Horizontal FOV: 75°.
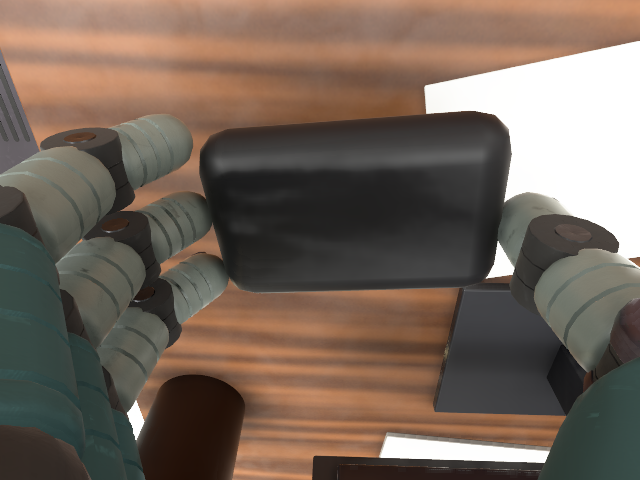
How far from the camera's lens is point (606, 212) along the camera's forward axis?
0.34 m

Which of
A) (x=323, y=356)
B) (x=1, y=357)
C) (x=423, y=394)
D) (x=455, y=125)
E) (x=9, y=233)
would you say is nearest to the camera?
(x=1, y=357)

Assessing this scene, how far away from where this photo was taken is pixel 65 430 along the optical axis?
2.59 inches

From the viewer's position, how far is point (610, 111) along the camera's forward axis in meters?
0.29

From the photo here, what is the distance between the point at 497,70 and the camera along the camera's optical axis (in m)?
0.28

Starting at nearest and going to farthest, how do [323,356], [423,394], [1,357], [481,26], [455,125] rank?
[1,357], [455,125], [481,26], [323,356], [423,394]

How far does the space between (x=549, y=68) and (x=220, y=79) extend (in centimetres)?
22.4

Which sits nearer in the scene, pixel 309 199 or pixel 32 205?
pixel 32 205

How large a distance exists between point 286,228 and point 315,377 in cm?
31.5

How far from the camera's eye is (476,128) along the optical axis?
16.7 centimetres

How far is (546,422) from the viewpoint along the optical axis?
0.49 metres

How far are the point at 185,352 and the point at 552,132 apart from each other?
399 mm

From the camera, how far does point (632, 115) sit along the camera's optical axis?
0.967 feet

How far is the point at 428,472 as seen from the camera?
281 mm

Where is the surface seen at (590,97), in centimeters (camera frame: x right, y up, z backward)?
(18.7, 9.9, -28.9)

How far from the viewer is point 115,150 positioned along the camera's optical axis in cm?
15.0

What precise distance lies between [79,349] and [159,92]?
9.12 inches

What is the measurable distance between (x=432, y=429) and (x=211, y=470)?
26.6cm

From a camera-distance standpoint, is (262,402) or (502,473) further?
(262,402)

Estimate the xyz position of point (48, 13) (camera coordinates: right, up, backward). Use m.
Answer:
(-0.179, 0.149, -0.275)

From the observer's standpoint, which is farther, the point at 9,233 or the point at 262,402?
the point at 262,402

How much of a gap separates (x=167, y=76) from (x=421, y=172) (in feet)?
0.69

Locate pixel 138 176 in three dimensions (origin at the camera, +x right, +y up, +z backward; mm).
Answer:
(-70, 25, -162)
